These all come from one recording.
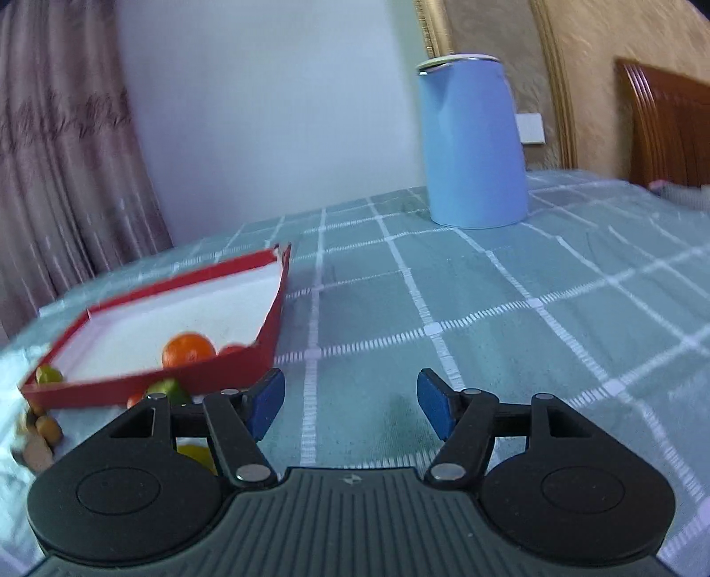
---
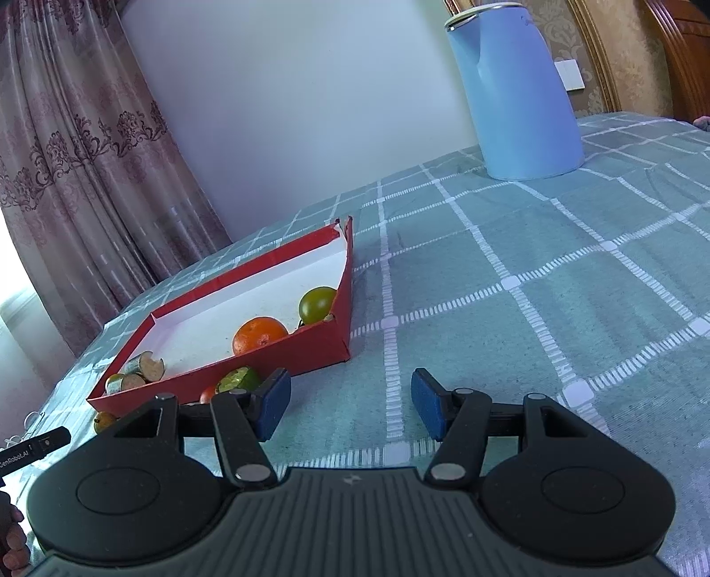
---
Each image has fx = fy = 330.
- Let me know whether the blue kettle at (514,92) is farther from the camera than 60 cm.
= No.
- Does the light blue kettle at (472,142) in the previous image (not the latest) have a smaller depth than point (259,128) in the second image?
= Yes.
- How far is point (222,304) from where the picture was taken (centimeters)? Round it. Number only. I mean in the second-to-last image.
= 35
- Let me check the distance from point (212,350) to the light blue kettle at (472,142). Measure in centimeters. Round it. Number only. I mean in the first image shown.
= 36
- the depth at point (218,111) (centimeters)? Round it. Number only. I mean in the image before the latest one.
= 103
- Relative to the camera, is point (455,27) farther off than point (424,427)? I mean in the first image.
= Yes.
